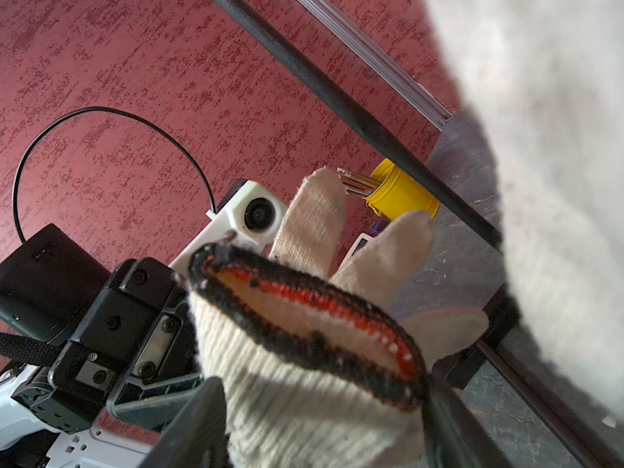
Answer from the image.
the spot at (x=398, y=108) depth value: 867 mm.
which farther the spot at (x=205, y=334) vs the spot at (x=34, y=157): The spot at (x=34, y=157).
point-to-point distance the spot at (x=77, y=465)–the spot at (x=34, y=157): 505 mm.
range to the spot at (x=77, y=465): 431 mm.
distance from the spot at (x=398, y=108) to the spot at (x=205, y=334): 863 mm.
